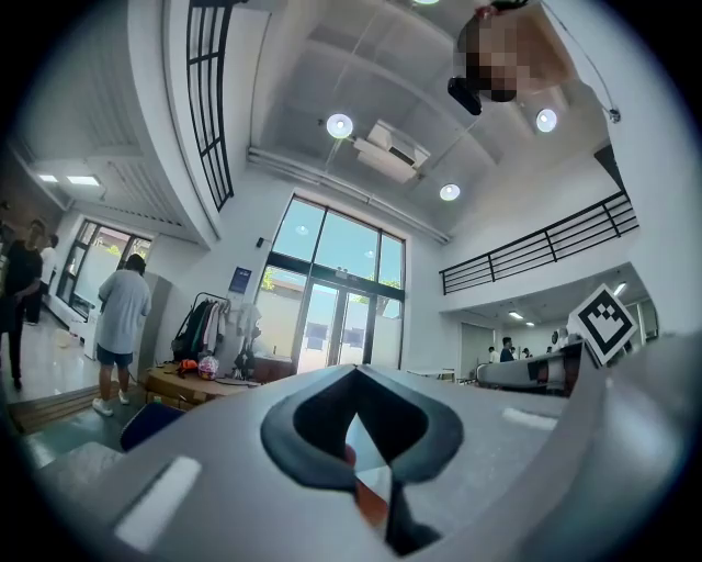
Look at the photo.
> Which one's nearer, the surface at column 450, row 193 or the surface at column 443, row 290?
The surface at column 450, row 193
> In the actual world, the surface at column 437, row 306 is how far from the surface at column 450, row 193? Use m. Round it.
3.0 m
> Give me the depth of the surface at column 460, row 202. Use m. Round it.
4.4 m
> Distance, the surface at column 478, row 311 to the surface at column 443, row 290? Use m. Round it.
1.4 m
